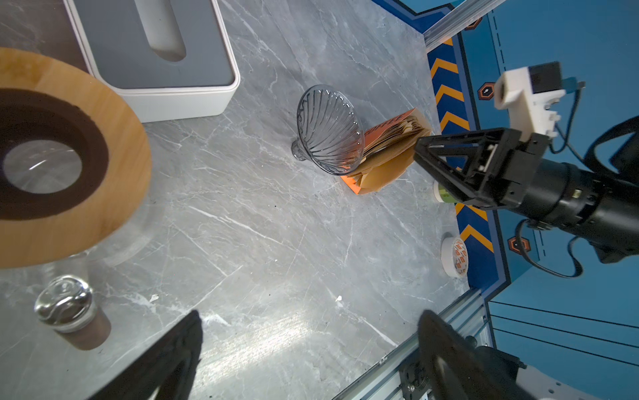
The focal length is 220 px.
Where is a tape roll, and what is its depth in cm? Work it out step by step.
Position in the image: (56, 104)
Endpoints: (75, 68), (75, 253)
Apparent size = 253 - 68 = 185 px
True size ≈ 9.4 cm
Distance = focal length · true size / apparent size = 220 · 9.4 / 185 = 11.2 cm
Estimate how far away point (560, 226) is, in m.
0.217
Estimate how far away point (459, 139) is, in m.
0.236
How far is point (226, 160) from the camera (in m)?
0.285
